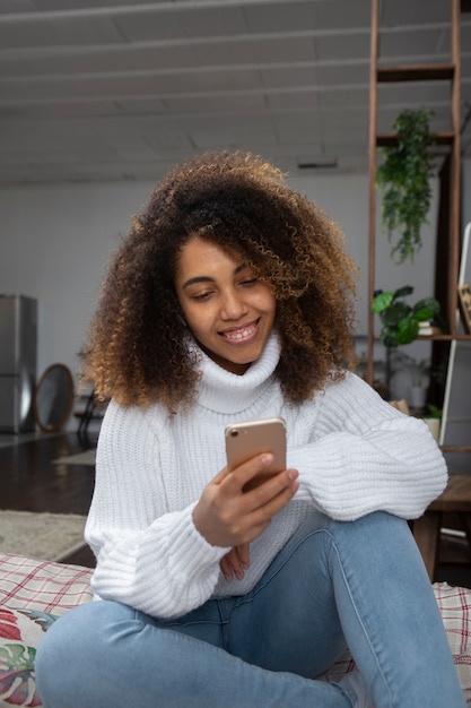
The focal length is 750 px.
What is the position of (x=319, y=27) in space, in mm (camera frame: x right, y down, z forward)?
(543, -2116, 4859)

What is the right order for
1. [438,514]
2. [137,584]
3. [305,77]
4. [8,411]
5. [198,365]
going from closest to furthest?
[137,584] < [198,365] < [438,514] < [305,77] < [8,411]

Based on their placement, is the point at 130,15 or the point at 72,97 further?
the point at 72,97

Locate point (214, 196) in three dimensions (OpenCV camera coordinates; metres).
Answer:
(-0.04, -0.26, 1.24)

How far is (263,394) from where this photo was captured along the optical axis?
1274mm

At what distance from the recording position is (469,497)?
5.42ft

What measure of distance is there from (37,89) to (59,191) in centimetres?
302

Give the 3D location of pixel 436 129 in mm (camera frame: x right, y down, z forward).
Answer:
(1838, -2049, 6840)

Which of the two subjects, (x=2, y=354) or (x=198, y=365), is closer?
(x=198, y=365)

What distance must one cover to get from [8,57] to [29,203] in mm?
3763

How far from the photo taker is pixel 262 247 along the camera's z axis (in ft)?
3.98

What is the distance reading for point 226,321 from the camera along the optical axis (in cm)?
120

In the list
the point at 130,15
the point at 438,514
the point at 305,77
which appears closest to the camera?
the point at 438,514

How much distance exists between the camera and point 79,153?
25.4ft

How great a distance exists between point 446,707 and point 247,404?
1.78ft

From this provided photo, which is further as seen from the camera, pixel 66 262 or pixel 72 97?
pixel 66 262

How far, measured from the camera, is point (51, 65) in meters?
5.57

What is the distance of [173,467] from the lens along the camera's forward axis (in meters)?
1.17

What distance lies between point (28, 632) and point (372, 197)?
2.14m

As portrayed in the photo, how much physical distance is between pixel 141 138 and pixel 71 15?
2462mm

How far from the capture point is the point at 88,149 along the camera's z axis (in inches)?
300

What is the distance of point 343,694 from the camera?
3.49ft

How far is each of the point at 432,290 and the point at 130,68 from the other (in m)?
4.13
